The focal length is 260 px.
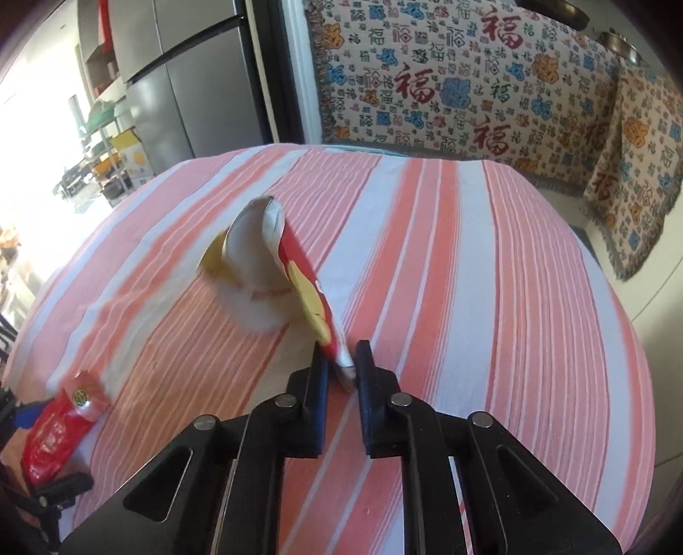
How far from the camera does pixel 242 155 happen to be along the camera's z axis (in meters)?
0.28

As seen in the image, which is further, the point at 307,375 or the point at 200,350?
the point at 200,350

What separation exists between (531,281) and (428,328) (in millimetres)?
74

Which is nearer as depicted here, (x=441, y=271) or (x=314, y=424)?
(x=314, y=424)

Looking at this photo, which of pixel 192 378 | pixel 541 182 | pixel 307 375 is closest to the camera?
pixel 307 375

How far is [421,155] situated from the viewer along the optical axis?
0.73m

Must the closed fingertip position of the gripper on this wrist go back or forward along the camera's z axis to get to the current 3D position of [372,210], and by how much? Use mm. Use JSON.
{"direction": "forward", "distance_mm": 53}

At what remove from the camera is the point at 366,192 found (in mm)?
198

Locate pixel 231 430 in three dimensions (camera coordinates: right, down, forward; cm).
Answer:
(-3.3, 4.5, 6.7)

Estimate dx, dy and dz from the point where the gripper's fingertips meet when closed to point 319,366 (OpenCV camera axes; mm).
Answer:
(-8, -5, -36)

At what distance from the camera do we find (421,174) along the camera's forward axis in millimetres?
208

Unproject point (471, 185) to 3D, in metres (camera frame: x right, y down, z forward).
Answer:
(0.112, -0.081, 0.190)

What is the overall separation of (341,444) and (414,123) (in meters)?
0.81

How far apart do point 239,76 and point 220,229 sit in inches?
32.06

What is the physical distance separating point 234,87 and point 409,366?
980 millimetres

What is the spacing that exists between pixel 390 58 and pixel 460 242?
0.70 m

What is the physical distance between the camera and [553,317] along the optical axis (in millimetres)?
108

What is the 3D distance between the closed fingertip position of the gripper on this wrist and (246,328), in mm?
50

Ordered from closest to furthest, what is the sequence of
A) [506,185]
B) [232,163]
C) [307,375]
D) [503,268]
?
[307,375] < [503,268] < [506,185] < [232,163]

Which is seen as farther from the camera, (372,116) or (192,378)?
(372,116)

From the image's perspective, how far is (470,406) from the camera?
0.305 feet

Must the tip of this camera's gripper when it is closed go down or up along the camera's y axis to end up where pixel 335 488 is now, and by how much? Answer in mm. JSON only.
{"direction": "down", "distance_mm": 43}

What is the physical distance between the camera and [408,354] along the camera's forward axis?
0.371 feet

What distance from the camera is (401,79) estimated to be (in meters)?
0.56

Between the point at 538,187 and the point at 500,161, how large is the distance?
0.17 meters

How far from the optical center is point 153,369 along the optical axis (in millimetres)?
117

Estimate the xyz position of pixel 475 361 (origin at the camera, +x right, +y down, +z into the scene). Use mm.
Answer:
(63, 36, 105)
